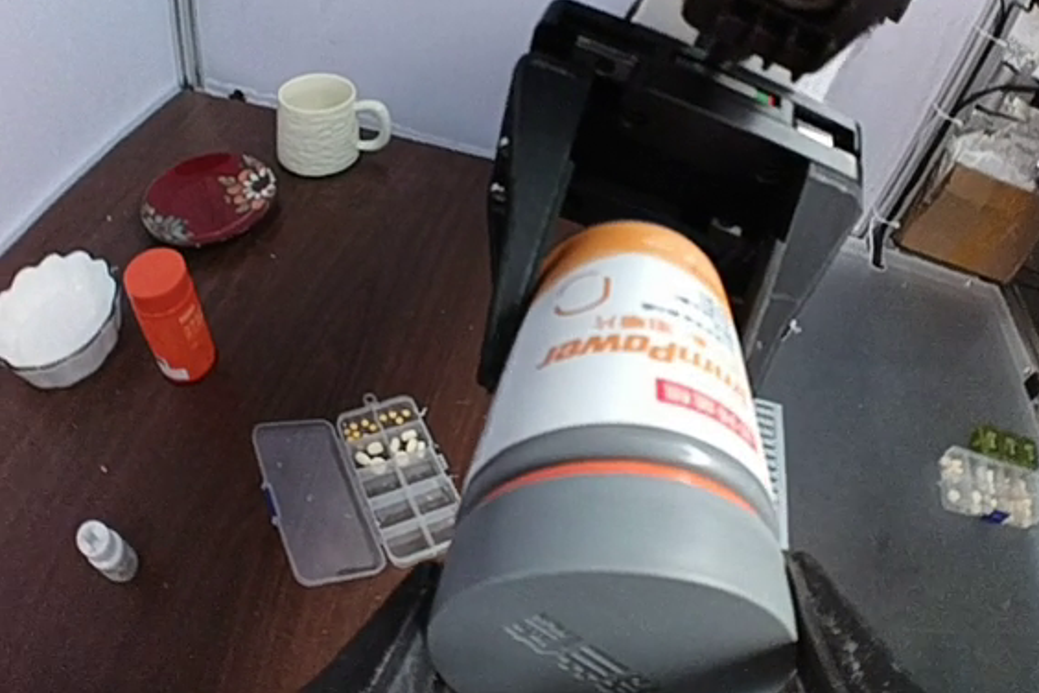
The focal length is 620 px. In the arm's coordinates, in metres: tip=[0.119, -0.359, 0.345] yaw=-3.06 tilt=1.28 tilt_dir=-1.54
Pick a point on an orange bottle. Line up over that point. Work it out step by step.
Orange bottle: pixel (170, 312)
Going straight down, the gripper lands at: (611, 592)
Offset right in the image ≈ -0.287 m
Offset up in the image ≈ 0.226 m
Image right, in the arm's axes = (cos(yaw), sin(yaw)) = (cos(-3.06), sin(-3.06)) = (-0.997, -0.082)
Image up, in the arm's axes = (-sin(yaw), cos(yaw)) = (0.082, -0.997)
Move = offset right × image right + offset up × image up = -0.287 × (-0.997, -0.082) + 0.226 × (0.082, -0.997) = (0.305, -0.202) m
New position = tip + move = (0.119, -0.359) + (0.305, -0.202) = (0.424, -0.561) m
Length of the move = √(0.305² + (-0.202)²) = 0.366 m
Lined up already (within 0.02 m)? 0.366 ≥ 0.02, so no
